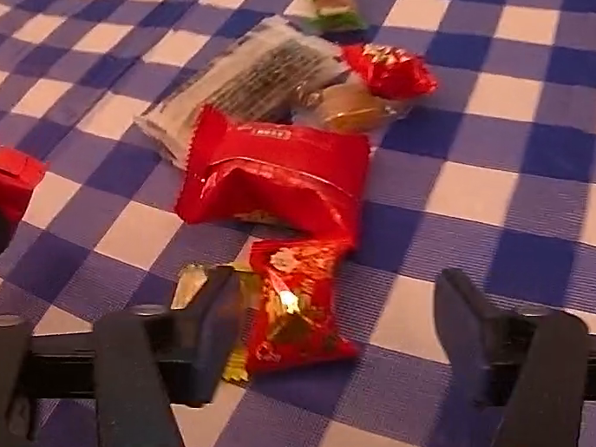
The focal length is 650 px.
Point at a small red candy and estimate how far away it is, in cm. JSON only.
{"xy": [392, 72], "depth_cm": 25.3}
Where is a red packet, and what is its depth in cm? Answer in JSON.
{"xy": [2, 182], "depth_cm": 18.9}
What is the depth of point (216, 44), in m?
0.329
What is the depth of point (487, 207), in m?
0.226
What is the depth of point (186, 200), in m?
0.217
